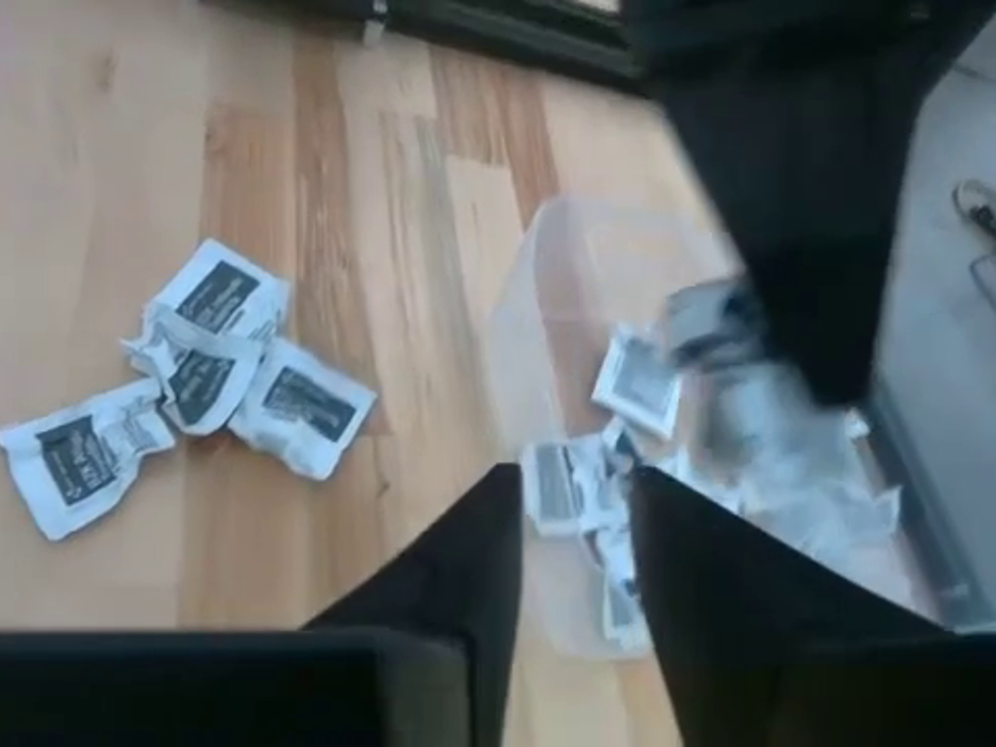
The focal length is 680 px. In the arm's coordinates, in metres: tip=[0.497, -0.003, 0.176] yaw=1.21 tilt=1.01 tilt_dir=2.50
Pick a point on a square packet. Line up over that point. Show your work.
Square packet: at (77, 449)
Spot straight below the gripper: (344, 674)
Error right in the image ≈ -0.107 m
Error up in the image ≈ 0.066 m
Image right, in the arm's axes = (cos(yaw), sin(yaw)) = (cos(1.21), sin(1.21)) = (0.353, 0.936)
Image up, in the arm's axes = (-sin(yaw), cos(yaw)) = (-0.936, 0.353)
Move = error right × image right + error up × image up = -0.107 × (0.353, 0.936) + 0.066 × (-0.936, 0.353) = (-0.100, -0.077) m
New position = tip + move = (0.497, -0.003) + (-0.100, -0.077) = (0.397, -0.080) m
Length of the move = √((-0.100)² + (-0.077)²) = 0.126 m
Lined up before moving (within 0.02 m)? 0.126 ≥ 0.02, so no
